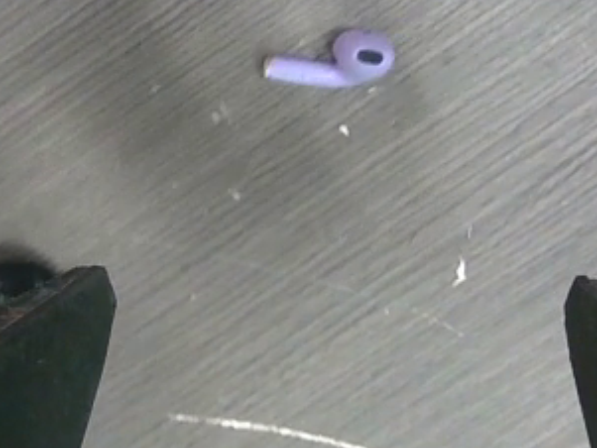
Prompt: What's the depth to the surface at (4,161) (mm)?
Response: 204 mm.

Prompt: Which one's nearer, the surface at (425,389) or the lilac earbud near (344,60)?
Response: The lilac earbud near (344,60).

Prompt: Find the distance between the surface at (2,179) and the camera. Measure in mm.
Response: 205 mm.

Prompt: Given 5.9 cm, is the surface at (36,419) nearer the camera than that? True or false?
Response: False.

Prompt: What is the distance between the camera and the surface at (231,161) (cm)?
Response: 21.0 cm.

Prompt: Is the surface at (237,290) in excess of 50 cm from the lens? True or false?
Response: False.

